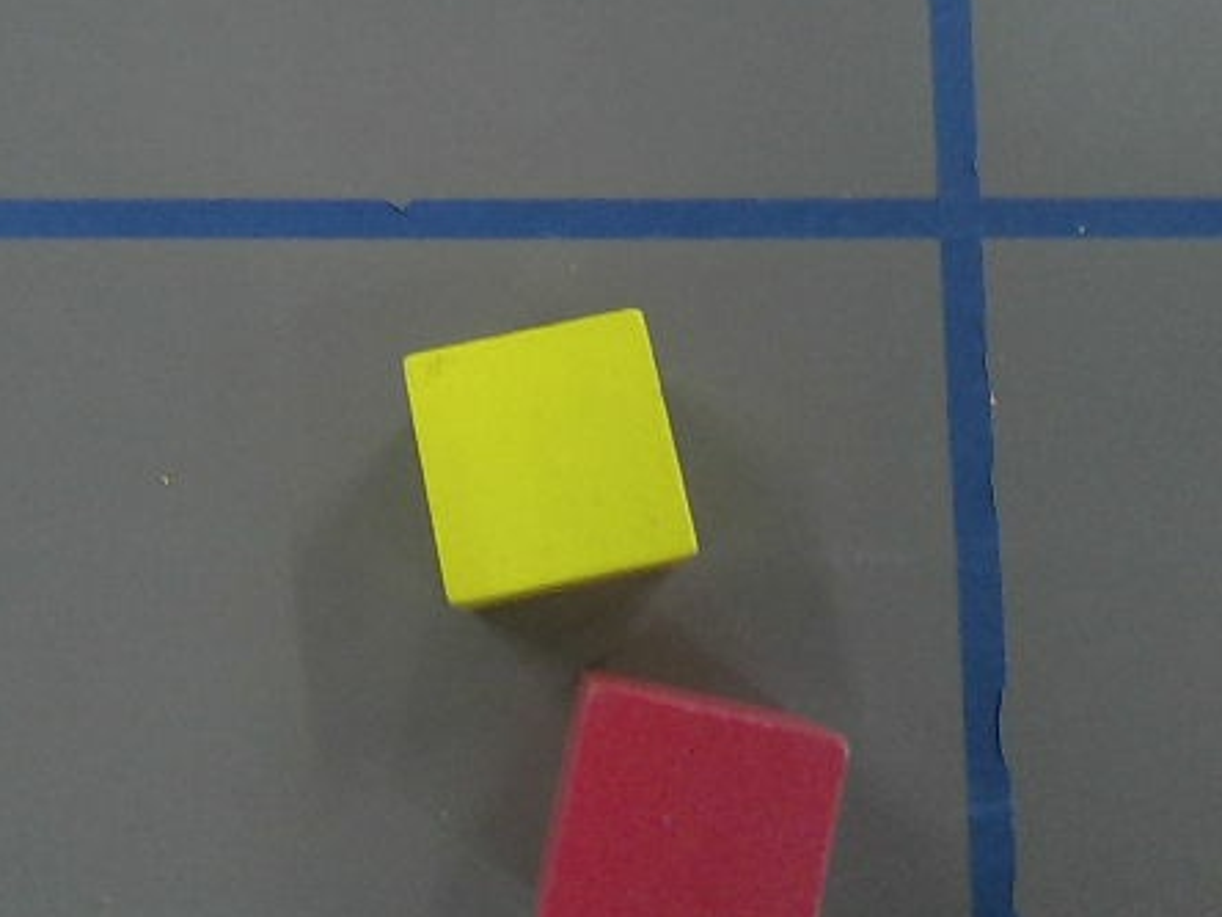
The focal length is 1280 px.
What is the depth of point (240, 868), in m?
0.287
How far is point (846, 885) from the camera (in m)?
0.284
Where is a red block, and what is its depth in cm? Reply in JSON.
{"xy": [697, 802], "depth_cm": 24.0}
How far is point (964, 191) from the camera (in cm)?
30.6
